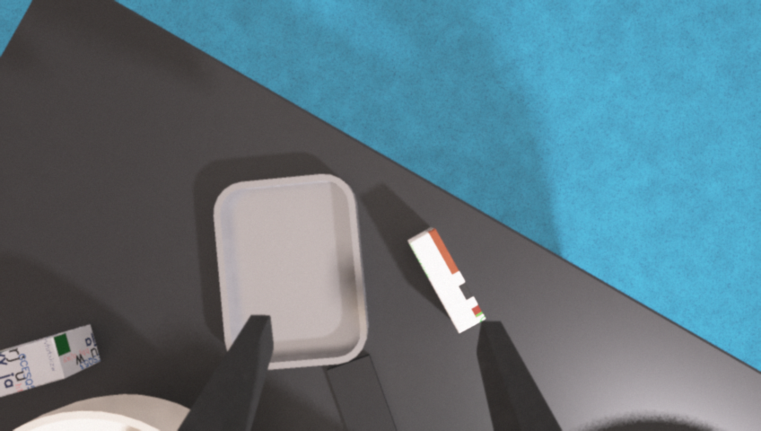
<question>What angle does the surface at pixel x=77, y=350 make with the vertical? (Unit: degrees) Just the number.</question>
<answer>0</answer>
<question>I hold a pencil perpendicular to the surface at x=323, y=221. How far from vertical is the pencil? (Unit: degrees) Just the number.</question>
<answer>0</answer>
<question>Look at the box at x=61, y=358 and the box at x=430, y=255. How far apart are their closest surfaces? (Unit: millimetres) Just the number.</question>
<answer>222</answer>
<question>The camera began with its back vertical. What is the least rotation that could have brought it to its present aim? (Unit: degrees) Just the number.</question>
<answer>88</answer>
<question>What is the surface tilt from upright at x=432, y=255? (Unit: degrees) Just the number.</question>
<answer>90</answer>
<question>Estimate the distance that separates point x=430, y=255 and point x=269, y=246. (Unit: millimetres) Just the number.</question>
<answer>106</answer>
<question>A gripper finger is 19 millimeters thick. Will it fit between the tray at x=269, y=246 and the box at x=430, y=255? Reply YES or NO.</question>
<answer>YES</answer>
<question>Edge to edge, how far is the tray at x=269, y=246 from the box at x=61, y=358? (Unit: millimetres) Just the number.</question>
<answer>93</answer>
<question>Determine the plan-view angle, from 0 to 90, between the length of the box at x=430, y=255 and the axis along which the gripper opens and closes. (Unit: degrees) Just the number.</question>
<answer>59</answer>
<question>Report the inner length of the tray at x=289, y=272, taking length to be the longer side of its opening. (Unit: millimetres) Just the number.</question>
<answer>112</answer>
